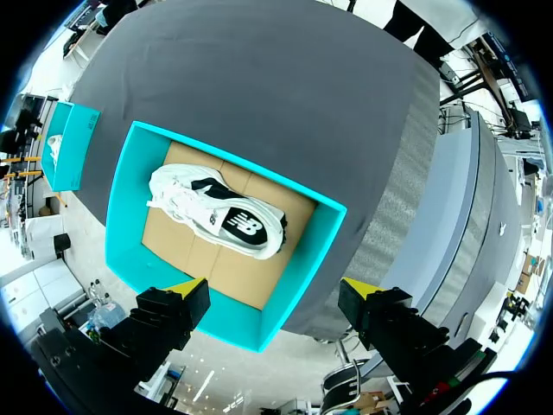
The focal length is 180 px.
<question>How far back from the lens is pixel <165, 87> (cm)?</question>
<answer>33.2</answer>
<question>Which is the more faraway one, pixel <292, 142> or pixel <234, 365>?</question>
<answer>pixel <234, 365></answer>
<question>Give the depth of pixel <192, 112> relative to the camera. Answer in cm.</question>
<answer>34.2</answer>
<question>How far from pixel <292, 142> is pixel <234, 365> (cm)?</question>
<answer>206.1</answer>
